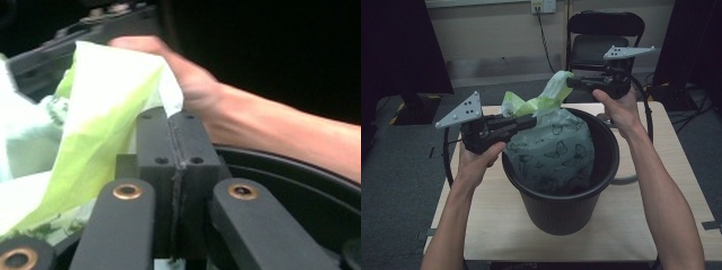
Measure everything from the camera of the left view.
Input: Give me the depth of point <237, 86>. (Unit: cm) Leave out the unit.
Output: 121.8
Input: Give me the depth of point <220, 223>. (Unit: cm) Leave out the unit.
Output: 7.2
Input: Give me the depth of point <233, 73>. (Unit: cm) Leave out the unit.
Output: 120.2
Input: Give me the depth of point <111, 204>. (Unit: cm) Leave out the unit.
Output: 6.8
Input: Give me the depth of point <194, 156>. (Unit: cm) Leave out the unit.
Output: 8.5
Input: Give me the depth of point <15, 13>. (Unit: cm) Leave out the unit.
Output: 126.2
